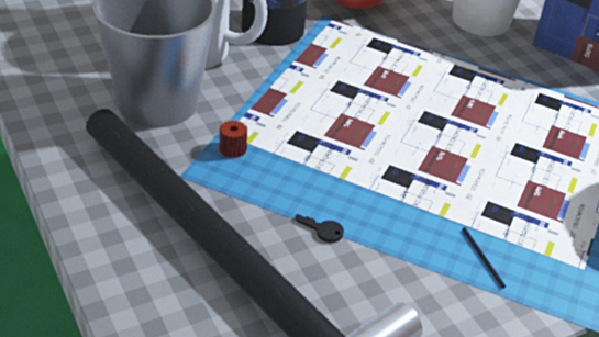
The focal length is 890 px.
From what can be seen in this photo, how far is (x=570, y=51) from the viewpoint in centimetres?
84.4

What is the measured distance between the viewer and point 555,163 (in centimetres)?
72.9

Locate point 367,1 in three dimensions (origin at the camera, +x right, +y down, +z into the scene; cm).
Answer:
(6.6, -16.2, 86.0)

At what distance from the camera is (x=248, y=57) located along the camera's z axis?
0.811m

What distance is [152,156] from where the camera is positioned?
0.662 meters

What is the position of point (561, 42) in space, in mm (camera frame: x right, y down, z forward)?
(253, -122, 845)

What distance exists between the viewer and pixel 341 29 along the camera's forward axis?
2.816ft

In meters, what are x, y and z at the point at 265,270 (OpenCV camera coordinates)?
(-0.022, 0.066, 0.586)

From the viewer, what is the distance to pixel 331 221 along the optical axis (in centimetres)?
65.5

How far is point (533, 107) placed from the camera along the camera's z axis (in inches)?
30.95

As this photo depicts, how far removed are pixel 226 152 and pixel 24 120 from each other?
0.534 ft

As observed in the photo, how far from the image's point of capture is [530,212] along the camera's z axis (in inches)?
26.84

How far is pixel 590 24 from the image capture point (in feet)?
2.681
